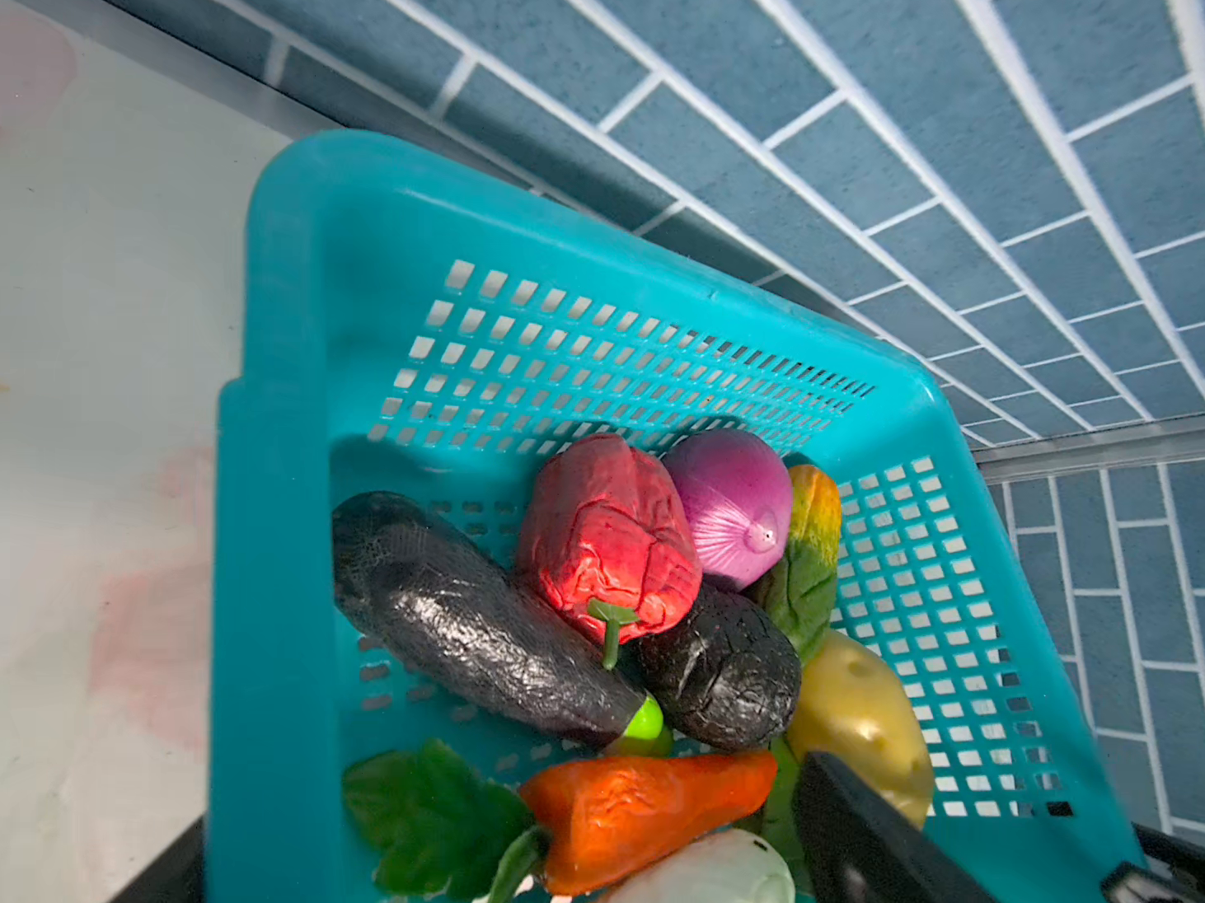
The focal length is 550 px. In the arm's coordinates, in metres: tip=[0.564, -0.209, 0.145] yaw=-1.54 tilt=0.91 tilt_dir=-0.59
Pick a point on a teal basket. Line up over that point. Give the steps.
Teal basket: at (467, 326)
Where the gripper would land: (315, 690)
Offset right in the picture ≈ 0.015 m
Offset up in the picture ≈ 0.105 m
Picture right, in the arm's axes = (cos(yaw), sin(yaw)) = (cos(-1.54), sin(-1.54)) = (0.031, -1.000)
Picture up, in the arm's axes = (-sin(yaw), cos(yaw)) = (1.000, 0.031)
Move = offset right × picture right + offset up × picture up = 0.015 × (0.031, -1.000) + 0.105 × (1.000, 0.031) = (0.105, -0.012) m
New position = tip + move = (0.564, -0.209) + (0.105, -0.012) = (0.669, -0.221) m
Distance to move = √(0.105² + (-0.012)²) = 0.106 m
Lined up already (within 0.02 m)? 0.106 ≥ 0.02, so no
